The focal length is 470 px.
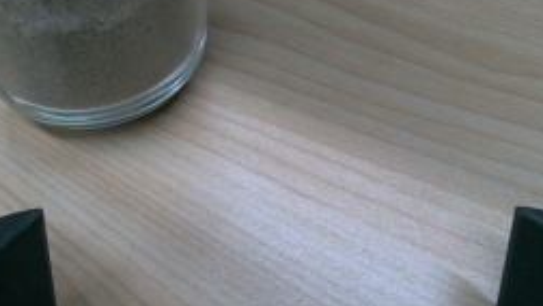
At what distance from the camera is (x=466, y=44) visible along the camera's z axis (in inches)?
7.74

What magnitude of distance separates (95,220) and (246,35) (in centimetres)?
9.9

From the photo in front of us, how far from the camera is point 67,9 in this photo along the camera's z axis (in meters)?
0.119

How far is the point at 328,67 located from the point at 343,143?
0.036 meters

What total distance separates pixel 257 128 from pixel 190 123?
2.3cm

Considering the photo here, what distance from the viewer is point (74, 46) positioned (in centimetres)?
12.7

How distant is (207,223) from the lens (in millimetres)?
138

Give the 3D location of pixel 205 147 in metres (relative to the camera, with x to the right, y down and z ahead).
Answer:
(-0.022, -0.002, 0.156)

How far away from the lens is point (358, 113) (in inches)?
6.68

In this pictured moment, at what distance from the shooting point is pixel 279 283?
12.8 centimetres

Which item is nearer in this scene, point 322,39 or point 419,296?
point 419,296

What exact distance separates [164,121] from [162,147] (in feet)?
0.038

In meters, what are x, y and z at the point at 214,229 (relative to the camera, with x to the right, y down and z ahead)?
(-0.017, 0.023, 0.137)

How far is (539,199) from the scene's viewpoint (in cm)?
15.3

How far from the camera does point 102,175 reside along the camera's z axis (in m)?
0.145

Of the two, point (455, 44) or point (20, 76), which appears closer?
point (20, 76)

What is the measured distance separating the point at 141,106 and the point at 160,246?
0.049 metres

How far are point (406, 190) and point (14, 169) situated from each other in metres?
0.124

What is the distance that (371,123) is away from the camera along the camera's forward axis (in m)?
0.167

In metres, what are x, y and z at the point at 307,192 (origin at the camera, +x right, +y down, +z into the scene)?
(0.011, 0.013, 0.148)

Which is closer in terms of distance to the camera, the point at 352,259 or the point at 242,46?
the point at 352,259
